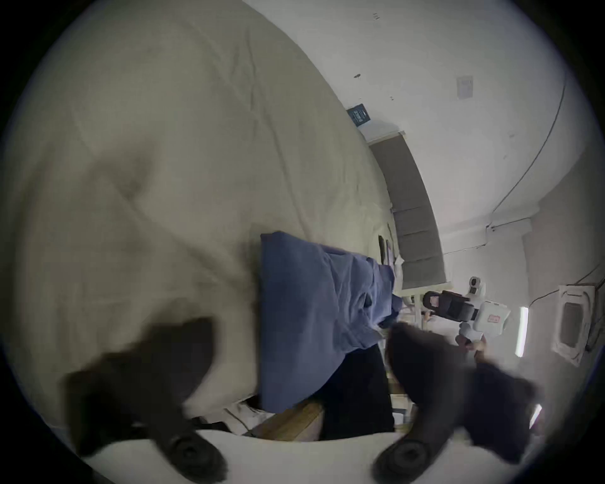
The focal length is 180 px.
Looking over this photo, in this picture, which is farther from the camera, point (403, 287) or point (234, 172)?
point (403, 287)

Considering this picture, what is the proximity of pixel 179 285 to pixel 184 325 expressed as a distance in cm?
2.2

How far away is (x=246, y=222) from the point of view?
0.132 metres

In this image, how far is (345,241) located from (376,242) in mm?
310

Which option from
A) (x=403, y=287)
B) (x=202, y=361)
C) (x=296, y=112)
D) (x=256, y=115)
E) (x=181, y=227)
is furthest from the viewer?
(x=403, y=287)

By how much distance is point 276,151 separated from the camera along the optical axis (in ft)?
0.598

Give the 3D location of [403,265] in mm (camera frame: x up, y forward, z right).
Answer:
(-134, 959, 603)

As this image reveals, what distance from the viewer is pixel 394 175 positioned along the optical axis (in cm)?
108.2

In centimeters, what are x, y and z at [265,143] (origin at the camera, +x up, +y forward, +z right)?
(10.5, 16.7, -4.0)

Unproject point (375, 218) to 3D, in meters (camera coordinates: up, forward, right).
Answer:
(0.090, 0.622, 0.267)

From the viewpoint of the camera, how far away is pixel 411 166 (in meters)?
1.026

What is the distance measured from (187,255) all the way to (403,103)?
149.7cm

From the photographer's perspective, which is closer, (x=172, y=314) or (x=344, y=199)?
(x=172, y=314)

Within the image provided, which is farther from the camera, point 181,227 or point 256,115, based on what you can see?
point 256,115

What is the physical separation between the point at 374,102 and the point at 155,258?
141.2cm

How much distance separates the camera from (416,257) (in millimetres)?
922

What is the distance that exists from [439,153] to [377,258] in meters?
1.682

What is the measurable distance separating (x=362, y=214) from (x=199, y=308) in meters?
0.450

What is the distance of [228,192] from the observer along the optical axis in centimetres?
12.2

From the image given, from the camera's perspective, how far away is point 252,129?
0.502 ft

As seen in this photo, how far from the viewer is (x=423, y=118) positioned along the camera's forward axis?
38.54 inches

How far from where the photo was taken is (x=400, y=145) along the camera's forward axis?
109.3cm

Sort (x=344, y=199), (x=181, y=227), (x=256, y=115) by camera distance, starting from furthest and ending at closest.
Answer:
(x=344, y=199), (x=256, y=115), (x=181, y=227)
